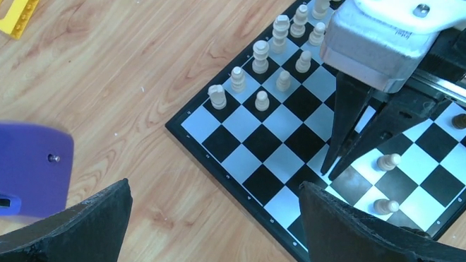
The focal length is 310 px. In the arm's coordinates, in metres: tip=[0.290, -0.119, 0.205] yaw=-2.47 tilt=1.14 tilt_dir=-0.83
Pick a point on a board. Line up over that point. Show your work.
Board: at (259, 149)
Where the gripper would land: (241, 210)
Offset right in the picture ≈ 0.021 m
Offset up in the picture ≈ 0.065 m
Picture right, in the arm's axes = (cos(yaw), sin(yaw)) = (cos(-2.47), sin(-2.47)) = (-0.783, -0.622)
Picture up, in the arm's axes = (-sin(yaw), cos(yaw)) = (0.622, -0.783)
Move = offset right × picture right + offset up × picture up = 0.021 × (-0.783, -0.622) + 0.065 × (0.622, -0.783) = (0.024, -0.064) m
New position = tip + move = (0.290, -0.119) + (0.024, -0.064) = (0.314, -0.183) m
Distance to move = √(0.024² + (-0.064)²) = 0.068 m
Lined up before moving (within 0.02 m)? 0.068 ≥ 0.02, so no
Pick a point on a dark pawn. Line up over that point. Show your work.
Dark pawn: at (462, 121)
Where the gripper would land: (241, 210)
Offset right in the picture ≈ 0.228 m
Offset up in the picture ≈ 0.089 m
Picture right, in the arm's axes = (cos(yaw), sin(yaw)) = (cos(-2.47), sin(-2.47)) = (-0.783, -0.622)
Picture up, in the arm's axes = (-sin(yaw), cos(yaw)) = (0.622, -0.783)
Move = offset right × picture right + offset up × picture up = 0.228 × (-0.783, -0.622) + 0.089 × (0.622, -0.783) = (-0.123, -0.212) m
New position = tip + move = (0.290, -0.119) + (-0.123, -0.212) = (0.167, -0.331) m
Distance to move = √((-0.123)² + (-0.212)²) = 0.245 m
Lined up before moving (within 0.02 m)? 0.245 ≥ 0.02, so no
